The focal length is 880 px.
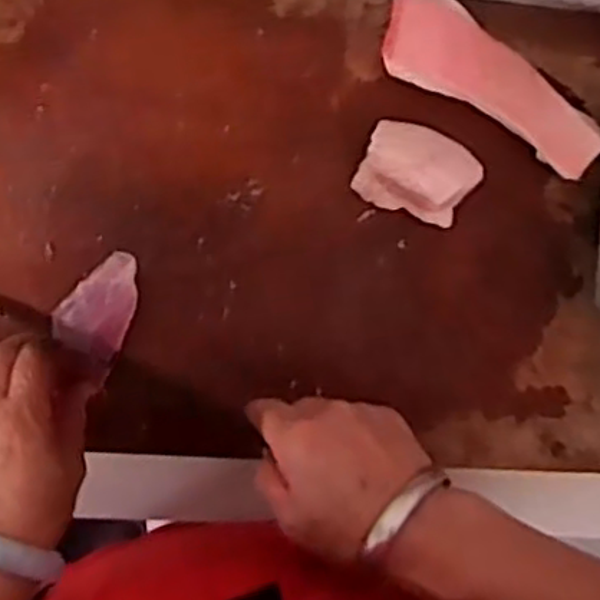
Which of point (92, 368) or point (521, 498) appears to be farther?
point (521, 498)

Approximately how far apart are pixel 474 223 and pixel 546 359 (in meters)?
0.10

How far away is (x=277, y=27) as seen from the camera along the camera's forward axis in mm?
538

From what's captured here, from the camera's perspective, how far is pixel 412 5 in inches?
20.73

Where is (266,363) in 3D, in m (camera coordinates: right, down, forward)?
(-0.021, 0.039, 0.541)

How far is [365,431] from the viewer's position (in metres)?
0.43

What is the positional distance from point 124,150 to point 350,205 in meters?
0.14

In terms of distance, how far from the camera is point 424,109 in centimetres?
55.2

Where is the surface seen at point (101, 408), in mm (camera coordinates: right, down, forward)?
(-114, 62, 509)

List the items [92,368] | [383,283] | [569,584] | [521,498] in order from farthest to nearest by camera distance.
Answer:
1. [521,498]
2. [383,283]
3. [92,368]
4. [569,584]

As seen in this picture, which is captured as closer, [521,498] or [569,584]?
[569,584]

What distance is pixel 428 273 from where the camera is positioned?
0.56m

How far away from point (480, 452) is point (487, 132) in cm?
20.4

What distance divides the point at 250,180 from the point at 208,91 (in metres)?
0.06

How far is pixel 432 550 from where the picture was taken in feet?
1.34

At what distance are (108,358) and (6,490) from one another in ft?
0.32

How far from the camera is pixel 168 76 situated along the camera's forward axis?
524mm

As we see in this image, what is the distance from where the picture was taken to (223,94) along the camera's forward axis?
0.53 meters

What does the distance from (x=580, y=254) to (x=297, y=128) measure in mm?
201

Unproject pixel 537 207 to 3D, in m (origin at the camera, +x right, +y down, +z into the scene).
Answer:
(0.151, -0.059, 0.563)

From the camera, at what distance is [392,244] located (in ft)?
1.83

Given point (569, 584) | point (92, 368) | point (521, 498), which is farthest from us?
point (521, 498)

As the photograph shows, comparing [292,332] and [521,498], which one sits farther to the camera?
[521,498]
